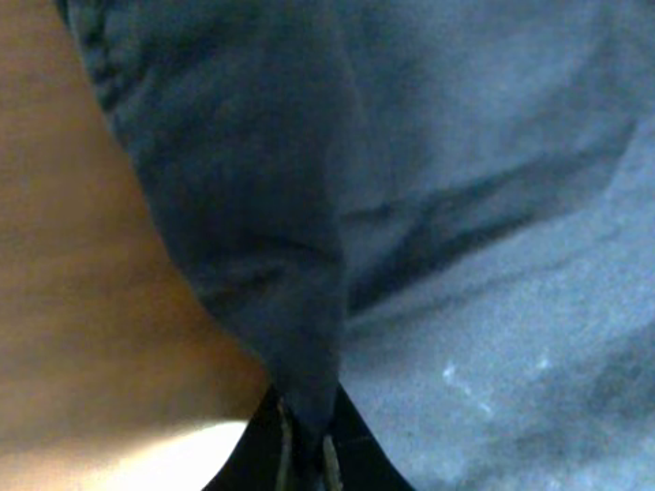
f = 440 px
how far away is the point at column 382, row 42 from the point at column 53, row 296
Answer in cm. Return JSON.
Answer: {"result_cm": 7.8}
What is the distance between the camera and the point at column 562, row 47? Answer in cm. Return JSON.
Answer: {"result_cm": 9.7}
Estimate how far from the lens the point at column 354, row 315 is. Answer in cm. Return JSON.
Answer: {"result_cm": 9.2}
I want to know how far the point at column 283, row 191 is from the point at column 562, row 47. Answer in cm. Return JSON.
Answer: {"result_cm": 6.8}
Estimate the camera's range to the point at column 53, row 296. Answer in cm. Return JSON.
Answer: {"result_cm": 7.8}
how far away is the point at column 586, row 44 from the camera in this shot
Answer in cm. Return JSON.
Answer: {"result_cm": 9.9}
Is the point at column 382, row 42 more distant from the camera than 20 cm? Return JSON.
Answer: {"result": false}
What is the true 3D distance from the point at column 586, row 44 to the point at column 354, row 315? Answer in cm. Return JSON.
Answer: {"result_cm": 7.8}
